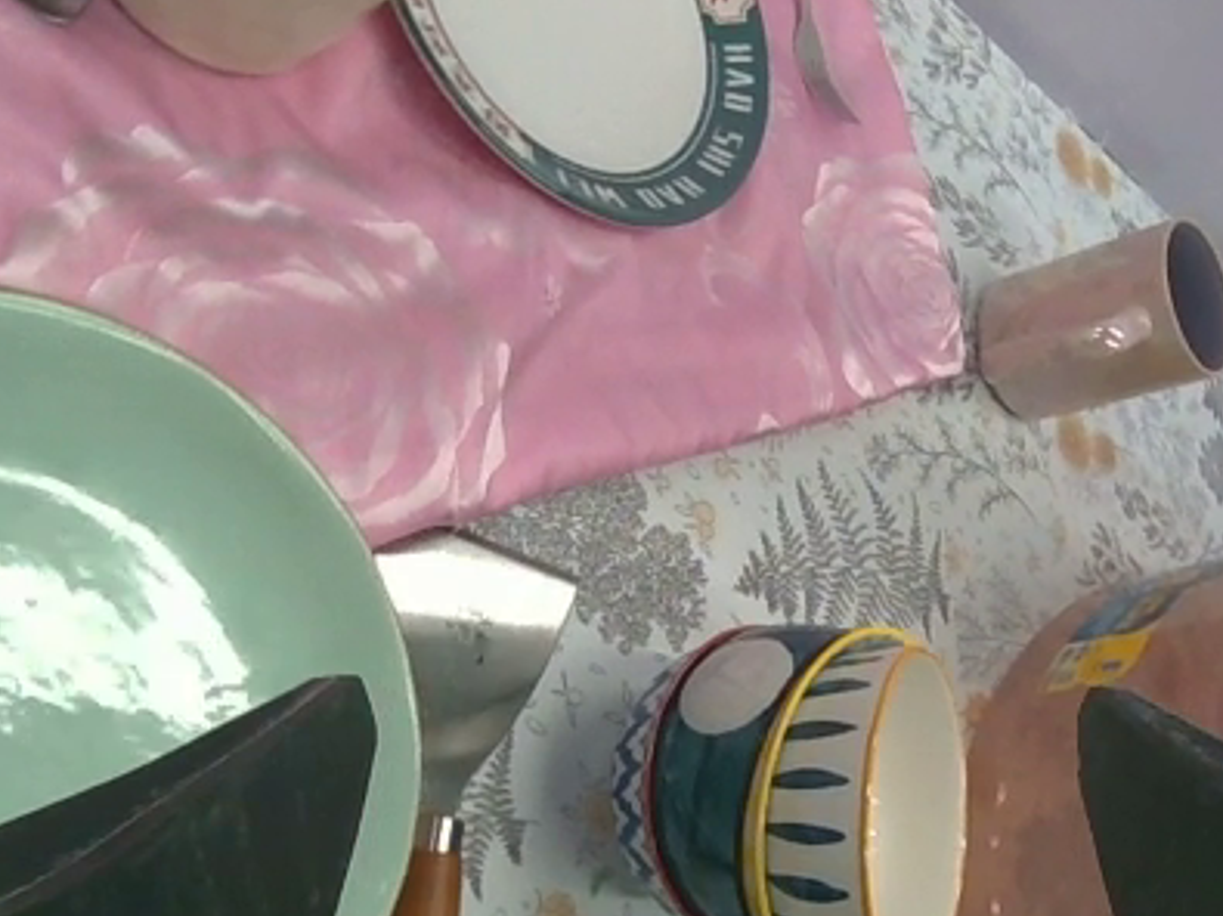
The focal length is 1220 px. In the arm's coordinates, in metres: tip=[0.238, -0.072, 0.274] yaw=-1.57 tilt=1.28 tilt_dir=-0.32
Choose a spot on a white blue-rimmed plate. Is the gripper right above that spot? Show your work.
White blue-rimmed plate: at (586, 26)
Where the gripper would land: (29, 799)
Gap right in the picture ≈ 0.154 m
Gap up in the picture ≈ 0.316 m
Picture right, in the arm's axes = (cos(yaw), sin(yaw)) = (cos(-1.57), sin(-1.57)) = (0.001, -1.000)
Picture up, in the arm's axes = (-sin(yaw), cos(yaw)) = (1.000, 0.001)
Move = gap right × picture right + gap up × picture up = 0.154 × (0.001, -1.000) + 0.316 × (1.000, 0.001) = (0.316, -0.154) m
Goal = tip + move = (0.238, -0.072) + (0.316, -0.154) = (0.554, -0.226) m
Length of the move = √(0.316² + (-0.154)²) = 0.352 m
Lined up (within 0.02 m)? 0.352 ≥ 0.02, so no
